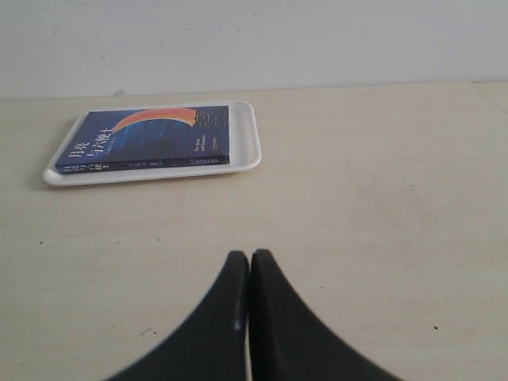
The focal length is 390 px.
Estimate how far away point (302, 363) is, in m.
0.06
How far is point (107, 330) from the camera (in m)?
0.31
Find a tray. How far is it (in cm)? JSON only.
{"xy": [248, 135], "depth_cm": 53.9}
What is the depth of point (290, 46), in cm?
62.9
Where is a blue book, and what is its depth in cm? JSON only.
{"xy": [151, 136], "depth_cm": 52.3}
